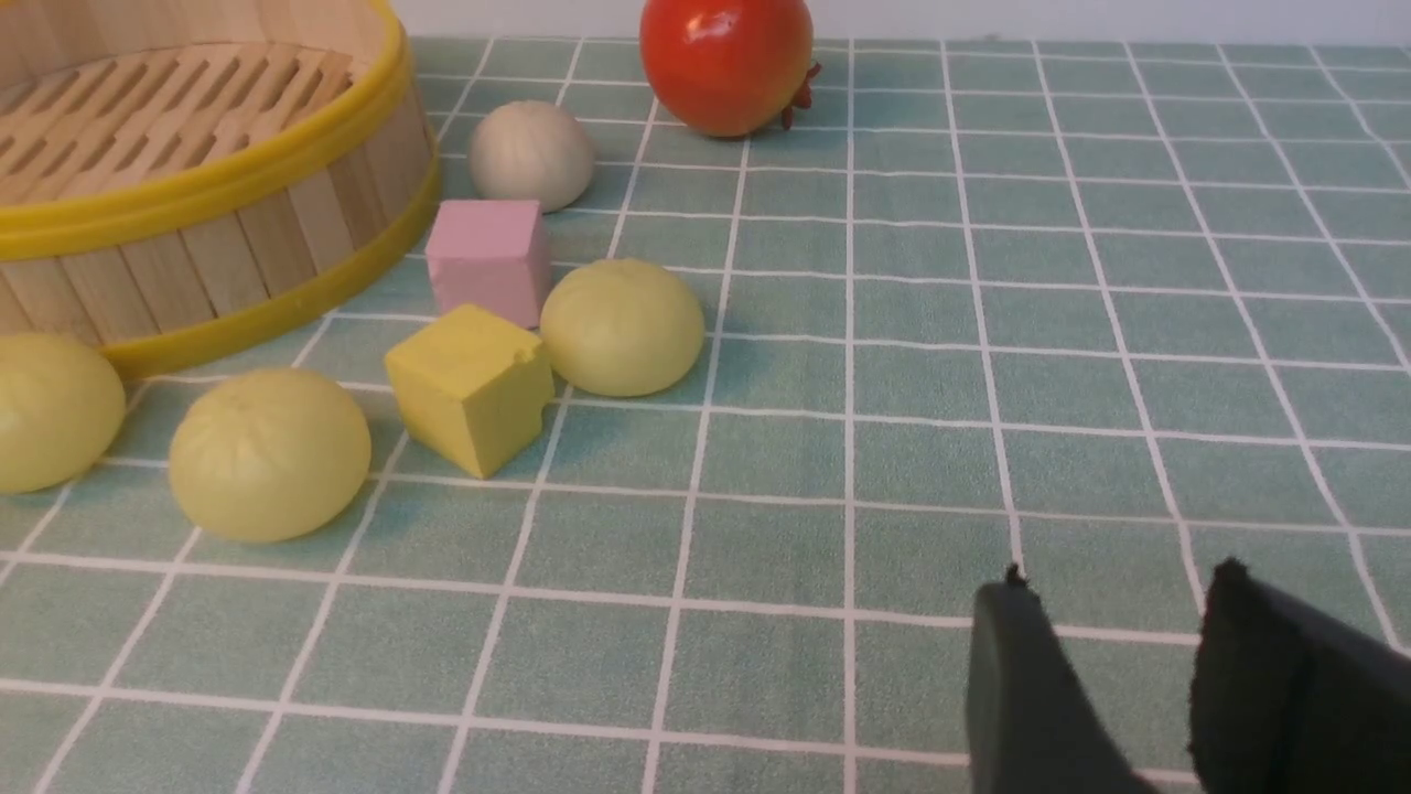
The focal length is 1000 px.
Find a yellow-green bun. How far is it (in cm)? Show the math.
Pixel: (623, 326)
Edges: (539, 328), (706, 328)
Size in the image = 706 - 539 = 167 px
Actual size: about 5.5 cm
Distance = focal length * actual size / size in the image = 1000 * 5.5 / 167 = 32.9 cm
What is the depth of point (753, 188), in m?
0.437
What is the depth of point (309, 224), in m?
0.351
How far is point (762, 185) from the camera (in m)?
0.438
